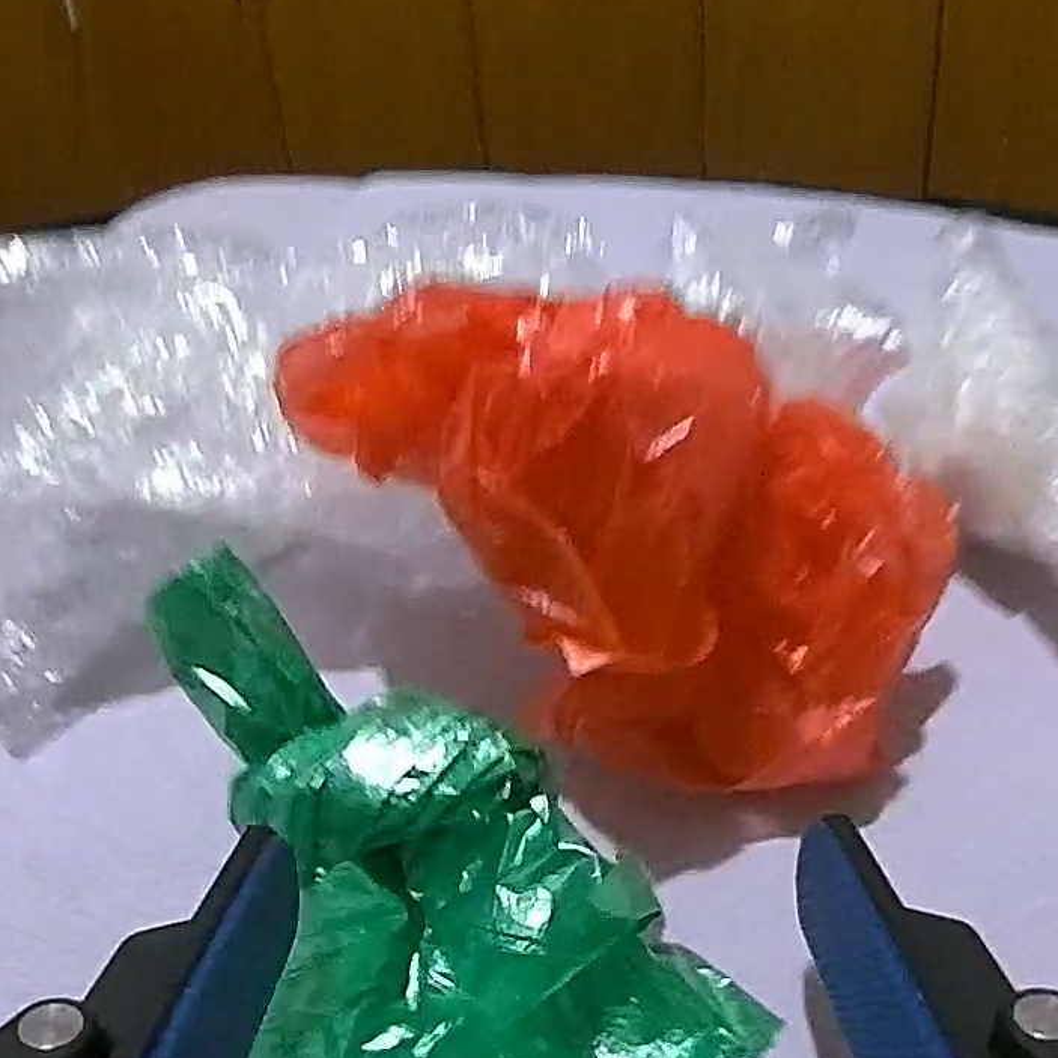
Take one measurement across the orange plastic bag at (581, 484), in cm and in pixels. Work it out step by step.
Real span ≈ 10.1 cm
Edge pixels: (361, 317), (881, 712)
Span in pixels = √((881 - 361)² + (712 - 317)²) = 653 px
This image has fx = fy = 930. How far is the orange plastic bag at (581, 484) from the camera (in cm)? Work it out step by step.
Distance from the camera = focal length · real span / span in pixels = 930 · 10.1 / 653 = 14.4 cm
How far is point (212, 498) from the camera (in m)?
0.159
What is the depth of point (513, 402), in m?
0.122
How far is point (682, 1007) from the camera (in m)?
0.112
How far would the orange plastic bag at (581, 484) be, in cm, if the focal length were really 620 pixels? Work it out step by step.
Distance from the camera = focal length · real span / span in pixels = 620 · 10.1 / 653 = 9.6 cm
